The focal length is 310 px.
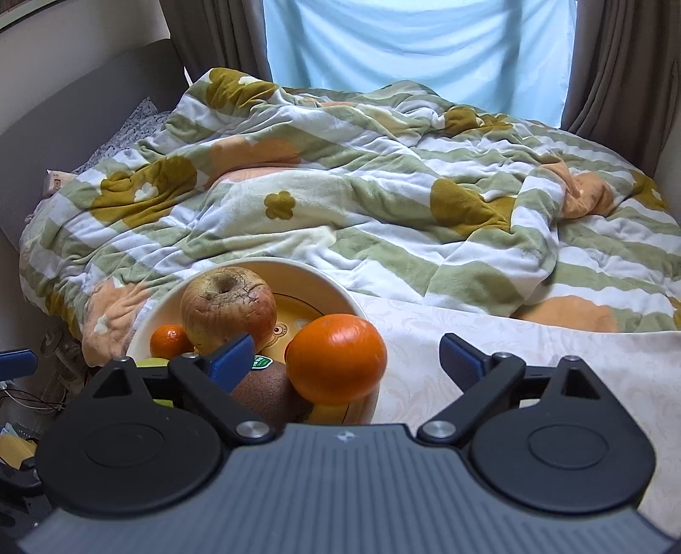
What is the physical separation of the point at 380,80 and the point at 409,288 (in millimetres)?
1078

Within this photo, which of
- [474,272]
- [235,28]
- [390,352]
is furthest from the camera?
[235,28]

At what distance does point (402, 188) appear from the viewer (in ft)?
1.95

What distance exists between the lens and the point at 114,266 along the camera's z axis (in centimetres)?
58.2

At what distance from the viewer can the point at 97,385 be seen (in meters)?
0.06

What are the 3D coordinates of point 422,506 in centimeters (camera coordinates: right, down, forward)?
(1.2, 3.8, 3.7)

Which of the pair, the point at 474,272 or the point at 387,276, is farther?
the point at 387,276

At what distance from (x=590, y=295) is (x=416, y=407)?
43.6cm

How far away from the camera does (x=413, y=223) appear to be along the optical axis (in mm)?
585

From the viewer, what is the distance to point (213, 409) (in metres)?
0.06

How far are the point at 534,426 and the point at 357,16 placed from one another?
55.15 inches

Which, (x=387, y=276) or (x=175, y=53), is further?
(x=175, y=53)

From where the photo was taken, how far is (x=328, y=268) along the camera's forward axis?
0.53 m

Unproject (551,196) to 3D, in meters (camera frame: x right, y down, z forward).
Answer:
(0.423, -0.132, 0.538)

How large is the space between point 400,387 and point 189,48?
1537mm

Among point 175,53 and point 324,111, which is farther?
point 175,53

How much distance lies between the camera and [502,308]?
0.41m

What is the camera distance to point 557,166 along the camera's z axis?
625 millimetres

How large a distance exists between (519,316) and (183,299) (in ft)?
1.42

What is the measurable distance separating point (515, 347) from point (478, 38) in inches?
48.42

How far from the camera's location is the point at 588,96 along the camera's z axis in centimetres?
78.6

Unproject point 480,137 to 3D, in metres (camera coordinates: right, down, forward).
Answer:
(0.387, -0.350, 0.791)

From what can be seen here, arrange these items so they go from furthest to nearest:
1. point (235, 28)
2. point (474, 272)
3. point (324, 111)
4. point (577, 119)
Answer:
1. point (235, 28)
2. point (577, 119)
3. point (324, 111)
4. point (474, 272)
